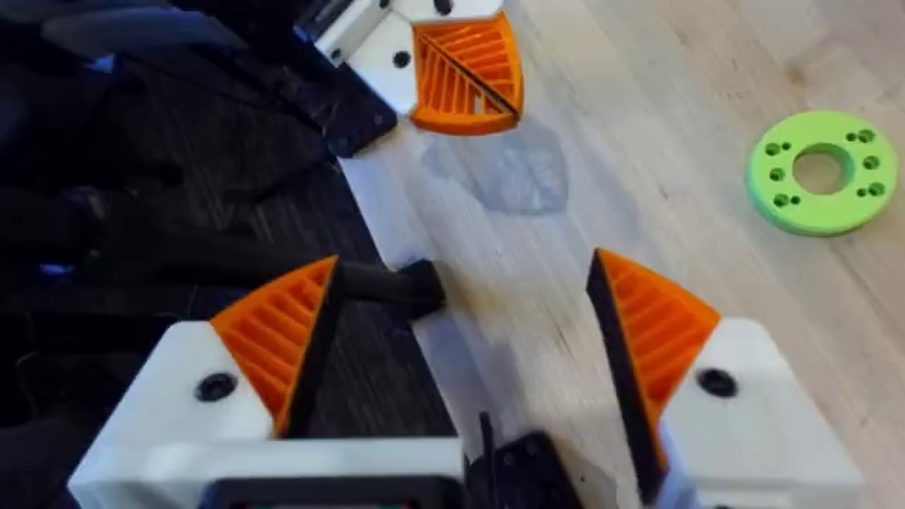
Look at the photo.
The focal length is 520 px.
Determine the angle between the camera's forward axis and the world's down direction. 20°.
